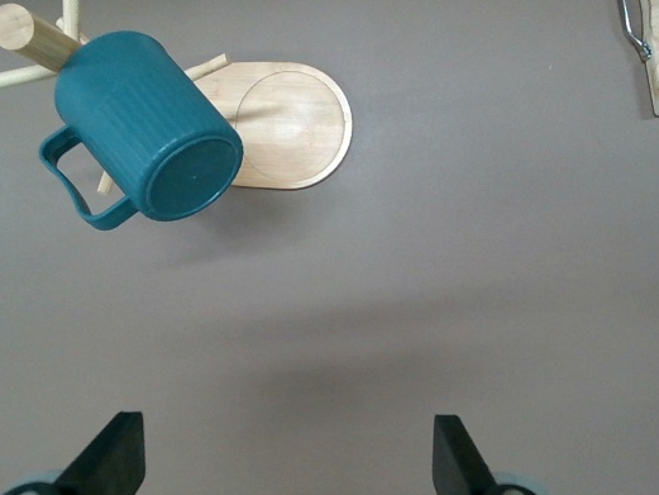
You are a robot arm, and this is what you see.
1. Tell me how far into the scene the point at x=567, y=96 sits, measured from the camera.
~528 mm
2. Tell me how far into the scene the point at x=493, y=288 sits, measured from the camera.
~548 mm
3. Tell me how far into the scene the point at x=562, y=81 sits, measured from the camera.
~527 mm
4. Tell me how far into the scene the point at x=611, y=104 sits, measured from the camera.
~527 mm
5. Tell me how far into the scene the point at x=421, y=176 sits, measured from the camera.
~540 mm
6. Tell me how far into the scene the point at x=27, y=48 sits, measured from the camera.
~260 mm
